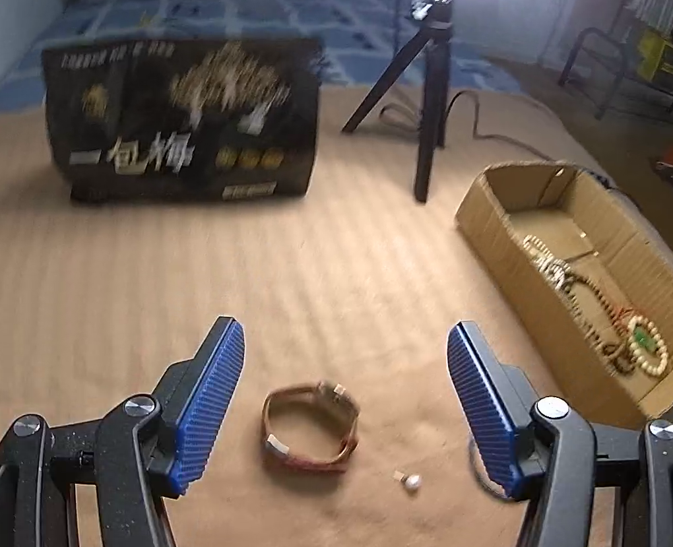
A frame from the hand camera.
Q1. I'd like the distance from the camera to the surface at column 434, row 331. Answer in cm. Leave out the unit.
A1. 30.2

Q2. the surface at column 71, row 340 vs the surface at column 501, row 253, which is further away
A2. surface at column 501, row 253

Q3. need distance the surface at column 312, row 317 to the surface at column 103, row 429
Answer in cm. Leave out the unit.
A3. 22.6

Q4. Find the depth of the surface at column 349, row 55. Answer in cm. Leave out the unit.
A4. 64.2

